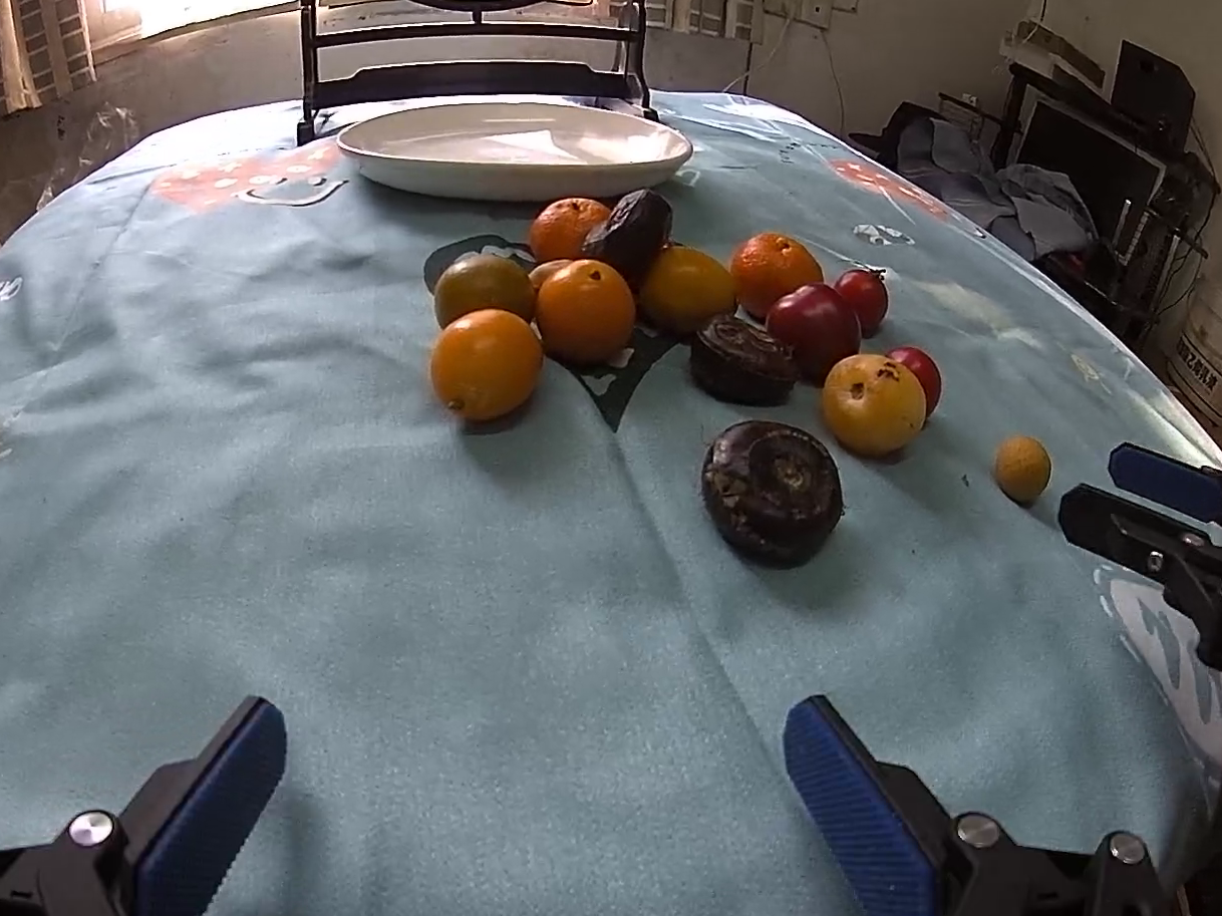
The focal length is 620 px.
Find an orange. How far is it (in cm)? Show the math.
Position in the image: (485, 356)
Opposite edges: (434, 390), (537, 339)
Apparent span = √((537 - 434)² + (390 - 339)²) = 115 px
Physical span ≈ 3.6 cm
Depth = focal length · physical span / apparent span = 620 · 3.6 / 115 = 19.4 cm
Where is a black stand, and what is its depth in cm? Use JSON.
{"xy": [474, 75], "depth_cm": 51.5}
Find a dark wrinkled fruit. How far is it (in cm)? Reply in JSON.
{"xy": [770, 483], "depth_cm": 16.1}
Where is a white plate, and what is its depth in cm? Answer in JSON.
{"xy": [496, 147], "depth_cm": 42.9}
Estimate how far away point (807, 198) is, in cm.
39.3
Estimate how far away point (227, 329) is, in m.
0.234
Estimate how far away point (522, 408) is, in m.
0.204
